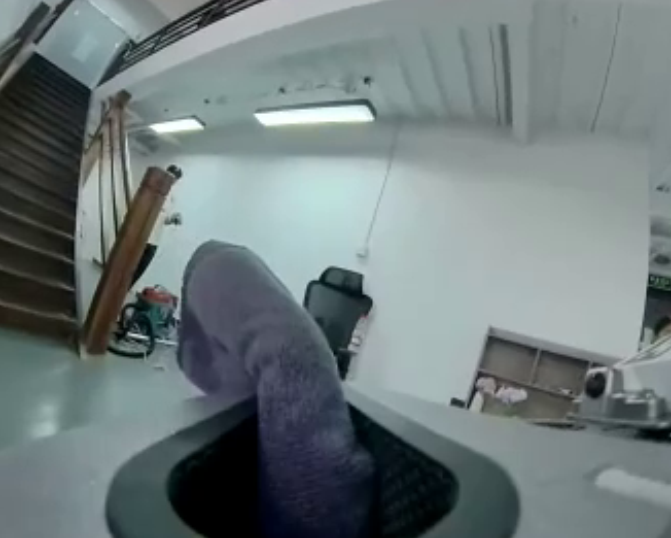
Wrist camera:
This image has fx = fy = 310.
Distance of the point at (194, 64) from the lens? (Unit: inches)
86.4 inches
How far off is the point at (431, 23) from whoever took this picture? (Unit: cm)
133.3 centimetres
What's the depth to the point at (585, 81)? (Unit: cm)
147.8 centimetres
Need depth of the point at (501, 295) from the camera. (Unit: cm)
189.0 centimetres
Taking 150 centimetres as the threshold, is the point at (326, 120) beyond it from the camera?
yes
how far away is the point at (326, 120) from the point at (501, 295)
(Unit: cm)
182.8 centimetres
